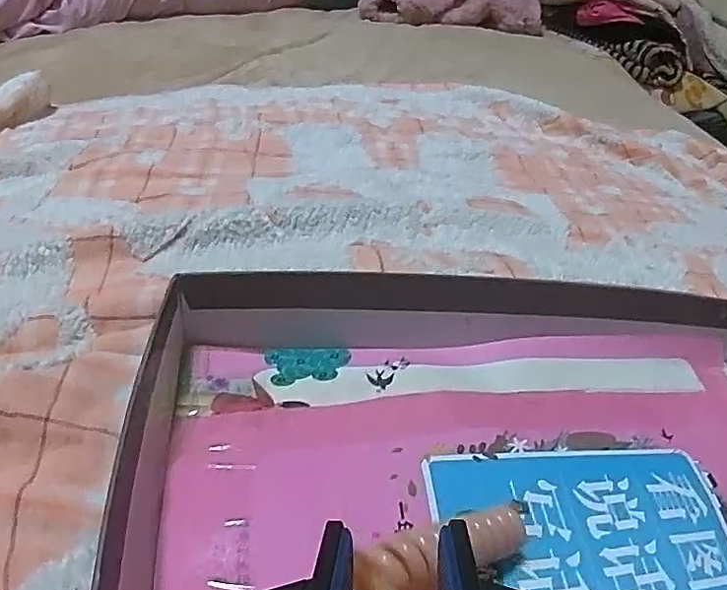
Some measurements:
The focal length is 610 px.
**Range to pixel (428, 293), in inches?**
10.6

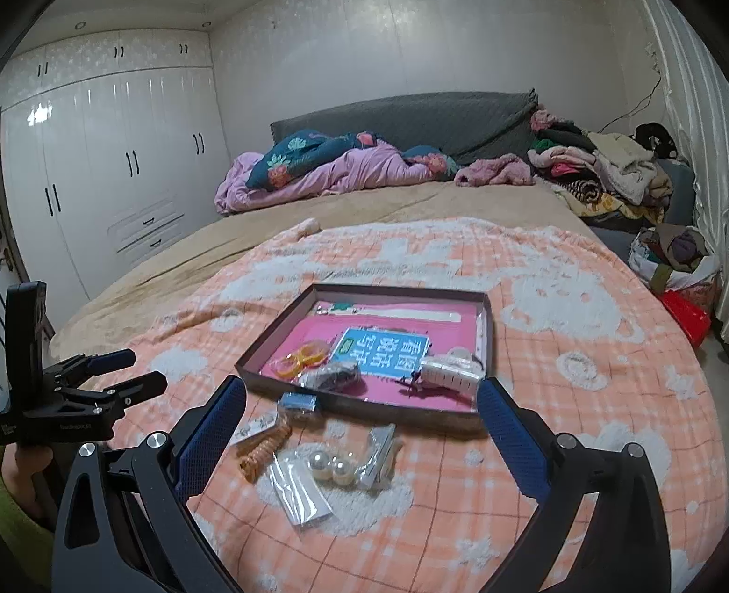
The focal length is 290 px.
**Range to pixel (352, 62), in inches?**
70.4

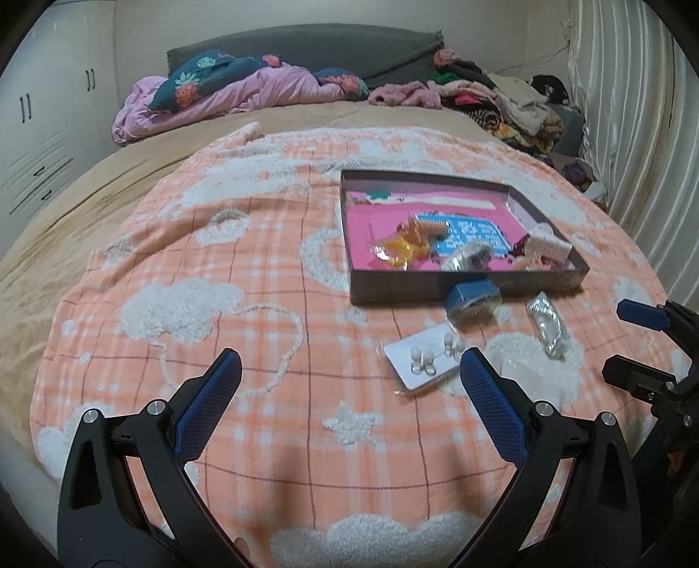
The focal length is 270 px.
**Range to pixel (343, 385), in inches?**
7.2

